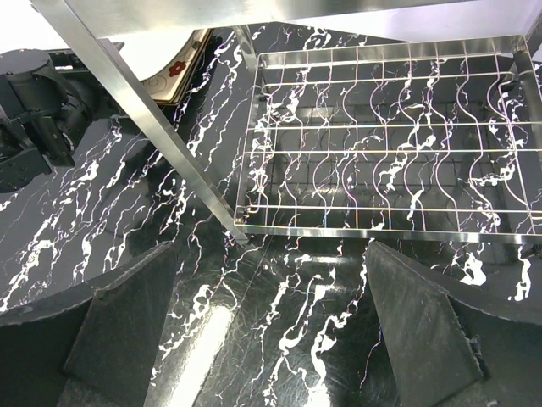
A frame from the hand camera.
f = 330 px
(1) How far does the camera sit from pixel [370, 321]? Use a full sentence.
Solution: In camera coordinates, pixel [370, 321] has a depth of 401 mm.
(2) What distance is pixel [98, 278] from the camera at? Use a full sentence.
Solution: Looking through the camera, pixel [98, 278] is about 99 mm away.
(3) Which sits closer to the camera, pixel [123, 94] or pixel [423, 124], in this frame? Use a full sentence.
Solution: From the camera's viewpoint, the closer of pixel [123, 94] and pixel [423, 124] is pixel [123, 94].
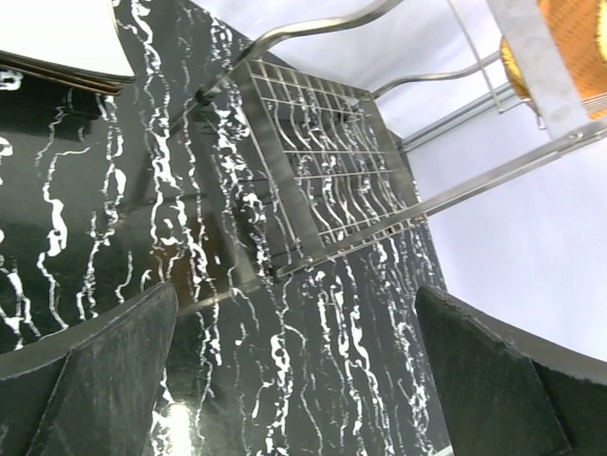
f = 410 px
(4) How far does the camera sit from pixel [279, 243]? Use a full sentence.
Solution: In camera coordinates, pixel [279, 243] has a depth of 563 mm.
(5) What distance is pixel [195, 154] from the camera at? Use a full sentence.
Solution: Looking through the camera, pixel [195, 154] is about 506 mm away.
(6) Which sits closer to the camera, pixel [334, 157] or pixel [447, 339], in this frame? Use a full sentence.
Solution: From the camera's viewpoint, the closer of pixel [334, 157] and pixel [447, 339] is pixel [447, 339].
